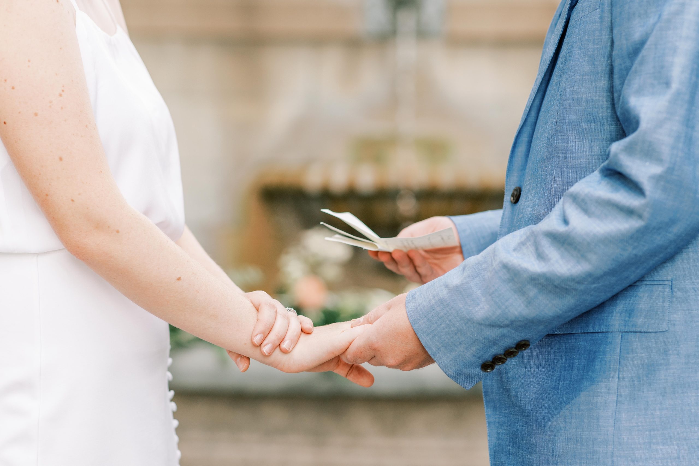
the jacket pocket depth estimate - 0.977 meters
which nearer the folded paper vow booklet vs the spot at pixel column 120, row 210 - the spot at pixel column 120, row 210
camera-to-spot at pixel column 263, row 346 distance - 1.129 meters
the spot at pixel column 52, row 145 camera depth - 0.933 meters
the spot at pixel column 585, row 129 camera distance - 1.010 meters
the folded paper vow booklet at pixel column 387, row 242 / the jacket pocket at pixel column 628, row 311 distance - 0.399 meters
